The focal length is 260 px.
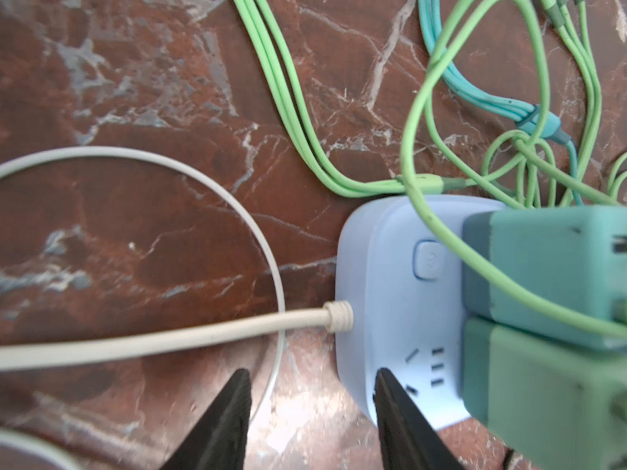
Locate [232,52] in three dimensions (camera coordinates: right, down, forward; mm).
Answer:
(-33, -70, 107)

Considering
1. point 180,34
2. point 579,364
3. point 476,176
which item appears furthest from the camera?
point 476,176

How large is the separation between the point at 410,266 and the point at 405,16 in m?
0.125

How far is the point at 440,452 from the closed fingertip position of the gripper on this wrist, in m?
0.046

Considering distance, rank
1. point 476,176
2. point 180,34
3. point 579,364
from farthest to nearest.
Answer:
point 476,176 → point 180,34 → point 579,364

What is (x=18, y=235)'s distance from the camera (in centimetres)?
8.5

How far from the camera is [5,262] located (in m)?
0.084

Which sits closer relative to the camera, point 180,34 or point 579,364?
point 579,364

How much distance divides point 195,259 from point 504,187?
191mm

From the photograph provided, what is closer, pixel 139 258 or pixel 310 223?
pixel 139 258

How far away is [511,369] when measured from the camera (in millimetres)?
97

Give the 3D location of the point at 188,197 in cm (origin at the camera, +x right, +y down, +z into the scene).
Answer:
(-4.9, -1.4, 10.3)

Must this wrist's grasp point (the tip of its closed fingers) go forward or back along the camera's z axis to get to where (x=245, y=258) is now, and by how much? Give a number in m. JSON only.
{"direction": "forward", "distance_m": 0.018}

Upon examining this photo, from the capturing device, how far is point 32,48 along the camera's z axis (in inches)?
3.33

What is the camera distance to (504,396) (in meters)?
0.100

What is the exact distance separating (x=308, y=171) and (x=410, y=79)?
0.077 meters

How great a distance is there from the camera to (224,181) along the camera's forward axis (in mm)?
108

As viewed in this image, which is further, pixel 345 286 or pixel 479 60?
pixel 479 60

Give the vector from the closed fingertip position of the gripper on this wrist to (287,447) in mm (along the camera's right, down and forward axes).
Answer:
(-11, 42, 29)

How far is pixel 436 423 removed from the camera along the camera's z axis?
0.384ft

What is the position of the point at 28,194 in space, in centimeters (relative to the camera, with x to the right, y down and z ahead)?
(-9.3, -1.2, 8.6)

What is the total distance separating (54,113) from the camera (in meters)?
0.087

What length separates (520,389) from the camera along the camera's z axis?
0.094m

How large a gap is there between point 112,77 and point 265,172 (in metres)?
0.061

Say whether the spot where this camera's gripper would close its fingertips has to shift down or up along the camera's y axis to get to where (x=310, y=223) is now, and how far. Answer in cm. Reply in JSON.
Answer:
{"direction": "up", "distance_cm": 5.6}

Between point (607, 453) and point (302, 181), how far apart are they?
0.130 m
